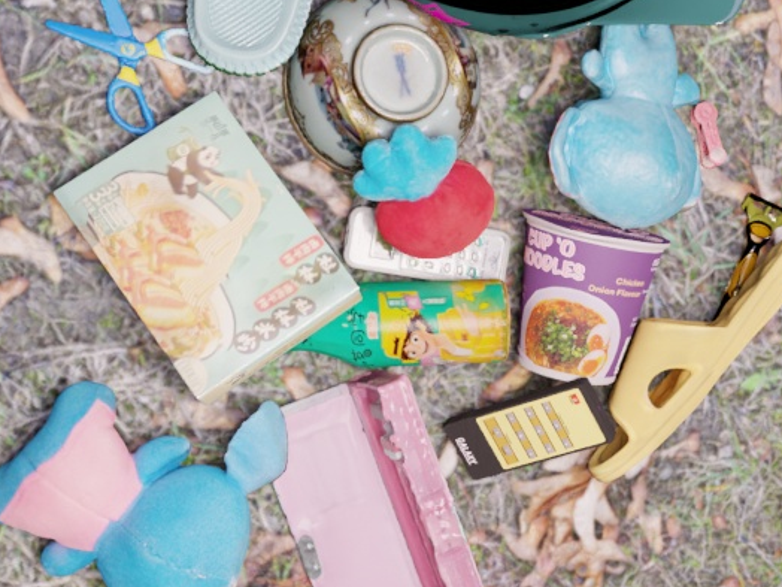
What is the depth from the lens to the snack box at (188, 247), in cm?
102.7
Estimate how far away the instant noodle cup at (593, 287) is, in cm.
110.3
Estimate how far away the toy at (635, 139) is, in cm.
110.7
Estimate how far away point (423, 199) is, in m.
1.019
